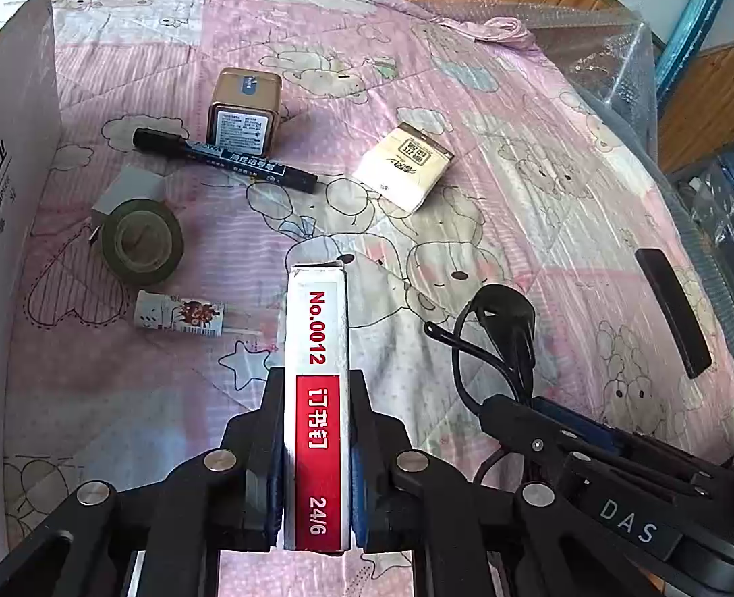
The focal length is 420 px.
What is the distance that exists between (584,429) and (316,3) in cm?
59.0

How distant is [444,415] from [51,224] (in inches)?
10.37

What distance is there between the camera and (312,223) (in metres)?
0.27

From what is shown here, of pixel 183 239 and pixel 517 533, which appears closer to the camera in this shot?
pixel 517 533

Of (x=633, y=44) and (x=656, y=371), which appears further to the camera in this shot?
(x=633, y=44)

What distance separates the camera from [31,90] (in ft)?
0.49

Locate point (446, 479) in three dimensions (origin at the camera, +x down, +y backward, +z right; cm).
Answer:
(3.7, -7.8, 1.7)

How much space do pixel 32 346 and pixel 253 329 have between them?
12.2cm

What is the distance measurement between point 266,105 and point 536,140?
375 millimetres

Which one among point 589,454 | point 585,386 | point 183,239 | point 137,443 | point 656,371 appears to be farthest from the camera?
point 656,371

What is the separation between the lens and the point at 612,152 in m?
0.56

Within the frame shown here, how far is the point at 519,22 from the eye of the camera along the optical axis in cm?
56.1

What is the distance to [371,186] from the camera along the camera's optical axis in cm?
30.8

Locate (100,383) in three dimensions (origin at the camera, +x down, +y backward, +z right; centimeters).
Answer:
(4.4, -16.9, -12.8)

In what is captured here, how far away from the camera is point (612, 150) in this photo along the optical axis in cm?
55.5

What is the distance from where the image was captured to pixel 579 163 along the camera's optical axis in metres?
0.50

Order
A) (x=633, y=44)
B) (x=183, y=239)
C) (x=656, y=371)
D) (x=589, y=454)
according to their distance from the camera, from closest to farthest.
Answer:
(x=589, y=454) < (x=183, y=239) < (x=656, y=371) < (x=633, y=44)

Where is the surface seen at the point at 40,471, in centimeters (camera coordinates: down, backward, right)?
(8.5, -13.6, -14.7)

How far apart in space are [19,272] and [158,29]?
0.32 m

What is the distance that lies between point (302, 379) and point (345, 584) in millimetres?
141

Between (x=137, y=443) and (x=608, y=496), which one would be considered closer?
(x=608, y=496)

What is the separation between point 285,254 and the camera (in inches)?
9.75

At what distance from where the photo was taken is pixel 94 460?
0.15 meters
